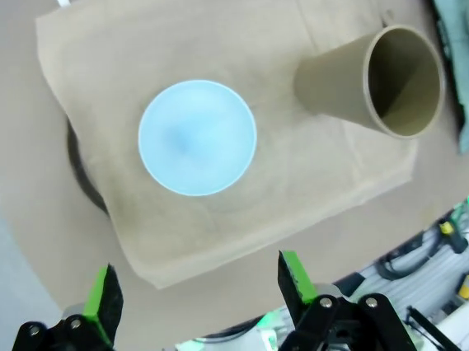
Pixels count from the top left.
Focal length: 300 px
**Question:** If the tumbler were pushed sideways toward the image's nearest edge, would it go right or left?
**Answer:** Right.

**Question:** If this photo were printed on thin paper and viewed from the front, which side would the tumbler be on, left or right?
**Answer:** Right.

